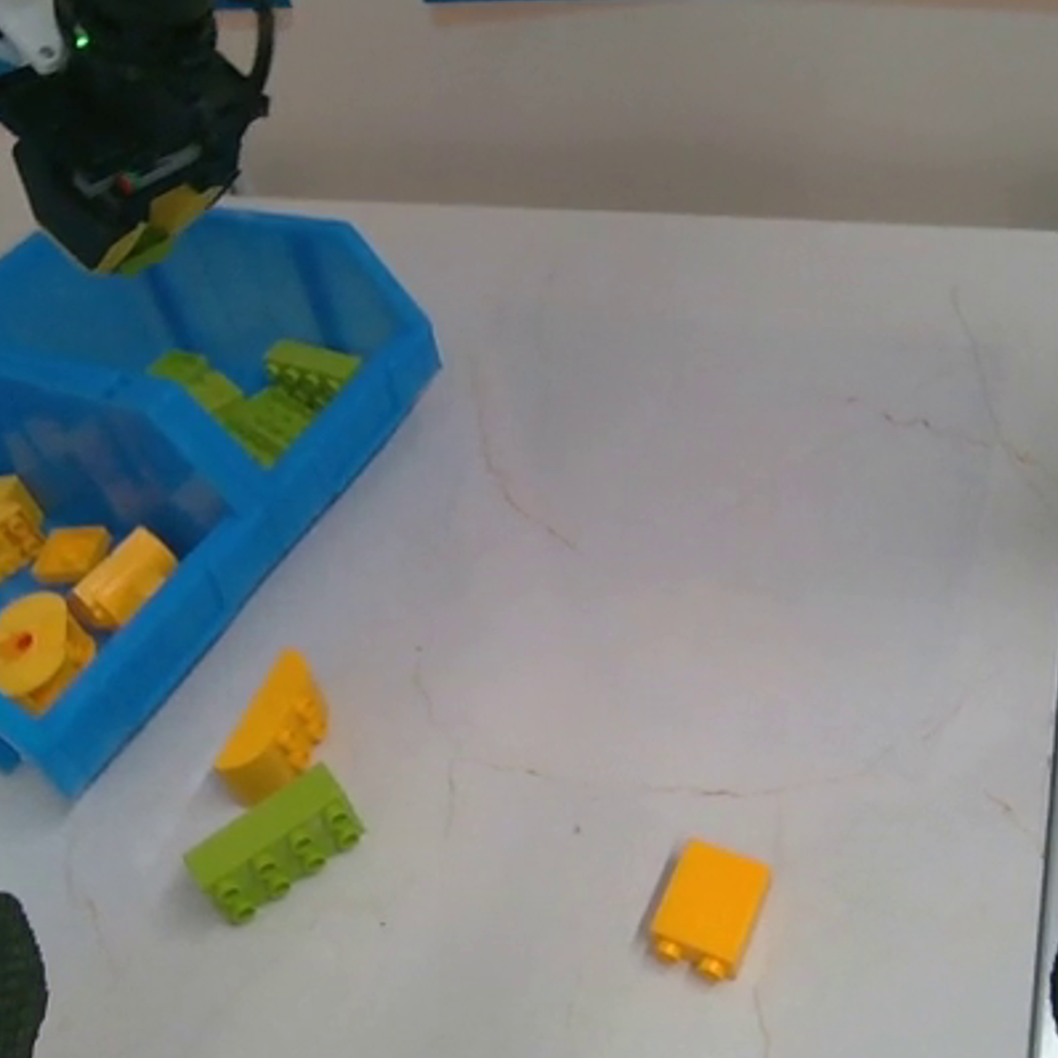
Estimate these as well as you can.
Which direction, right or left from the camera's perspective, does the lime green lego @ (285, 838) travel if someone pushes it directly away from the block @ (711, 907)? left
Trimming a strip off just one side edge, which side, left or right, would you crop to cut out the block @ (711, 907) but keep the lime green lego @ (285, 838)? right
